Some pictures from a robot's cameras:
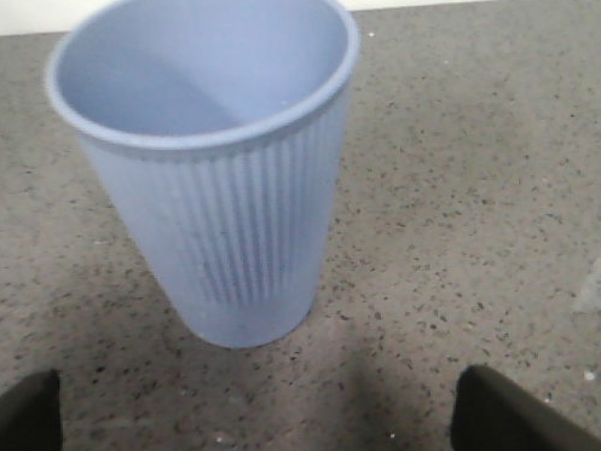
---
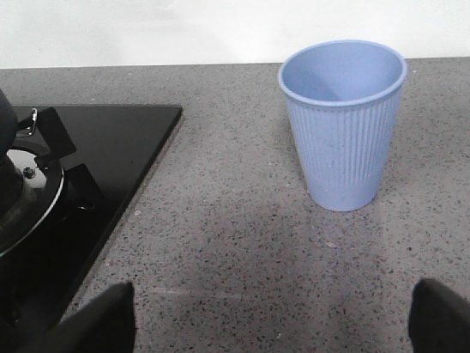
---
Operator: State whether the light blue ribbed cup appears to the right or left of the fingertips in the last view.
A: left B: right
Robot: B
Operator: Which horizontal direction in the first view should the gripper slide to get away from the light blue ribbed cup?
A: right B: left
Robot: A
